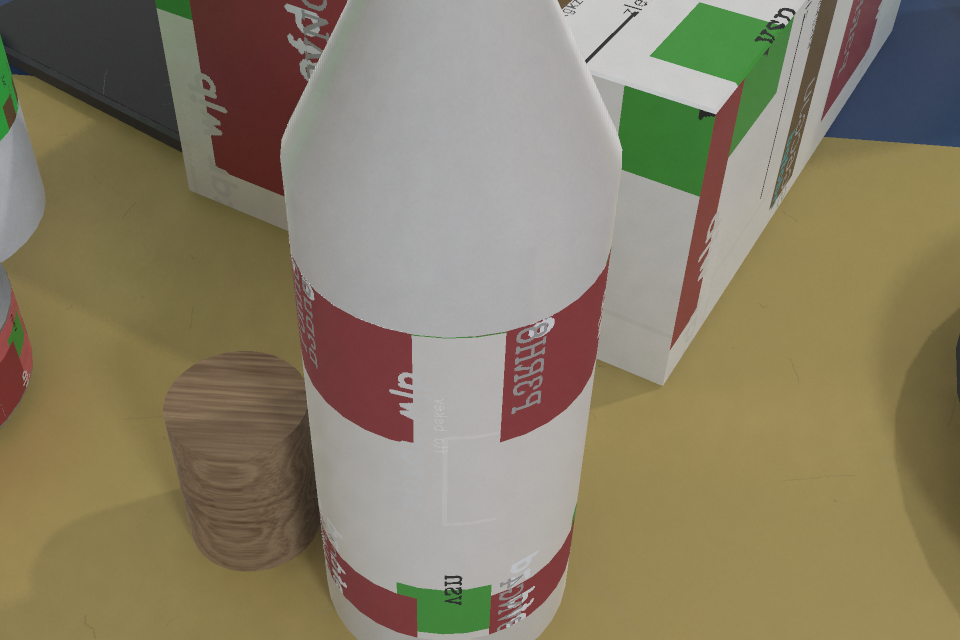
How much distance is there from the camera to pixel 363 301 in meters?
0.205

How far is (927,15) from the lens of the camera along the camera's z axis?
534mm

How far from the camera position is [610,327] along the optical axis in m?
0.352

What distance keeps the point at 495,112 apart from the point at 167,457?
187mm

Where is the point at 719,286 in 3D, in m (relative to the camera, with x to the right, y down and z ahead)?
(0.078, -0.011, 0.378)

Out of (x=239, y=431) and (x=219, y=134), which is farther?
(x=219, y=134)

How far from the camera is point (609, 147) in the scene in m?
0.207

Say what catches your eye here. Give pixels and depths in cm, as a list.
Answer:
- cylinder (244, 459): 27.4 cm

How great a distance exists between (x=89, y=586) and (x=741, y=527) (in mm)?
175

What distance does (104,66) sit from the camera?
0.467 m

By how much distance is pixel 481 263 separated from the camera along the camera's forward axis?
0.194 meters

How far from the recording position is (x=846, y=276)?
397 millimetres

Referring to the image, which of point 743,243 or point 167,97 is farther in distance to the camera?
point 167,97

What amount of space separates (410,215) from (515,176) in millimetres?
18

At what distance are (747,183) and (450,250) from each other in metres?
0.189

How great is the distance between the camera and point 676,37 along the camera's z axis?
314mm

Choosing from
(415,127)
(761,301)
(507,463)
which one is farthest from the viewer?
(761,301)

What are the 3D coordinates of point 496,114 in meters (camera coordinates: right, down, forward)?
(0.003, -0.033, 0.186)
